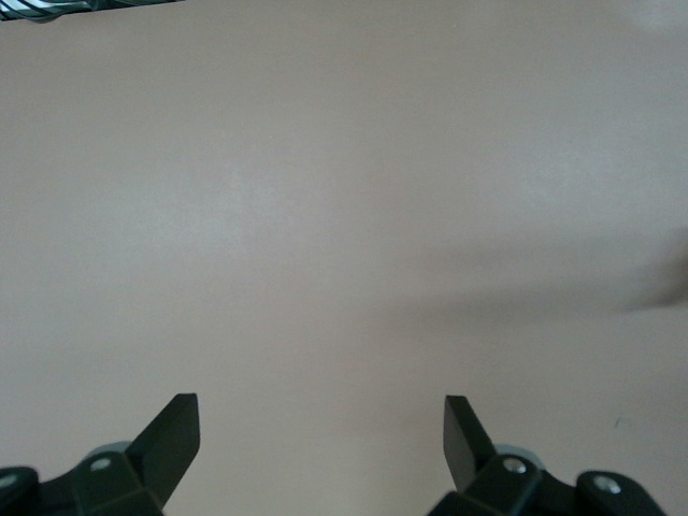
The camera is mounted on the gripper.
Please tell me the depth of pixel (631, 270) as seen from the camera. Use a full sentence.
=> The camera sees pixel (631, 270) at a depth of 0.613 metres.
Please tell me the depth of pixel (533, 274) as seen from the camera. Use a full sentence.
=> The camera sees pixel (533, 274) at a depth of 0.616 metres.
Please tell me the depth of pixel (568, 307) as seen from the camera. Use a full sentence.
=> The camera sees pixel (568, 307) at a depth of 0.620 metres.
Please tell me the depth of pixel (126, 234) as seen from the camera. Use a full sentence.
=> The camera sees pixel (126, 234) at a depth of 0.621 metres.
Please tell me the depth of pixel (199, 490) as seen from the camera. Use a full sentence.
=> The camera sees pixel (199, 490) at a depth of 0.657 metres.
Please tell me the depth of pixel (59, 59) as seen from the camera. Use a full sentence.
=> The camera sees pixel (59, 59) at a depth of 0.600 metres.
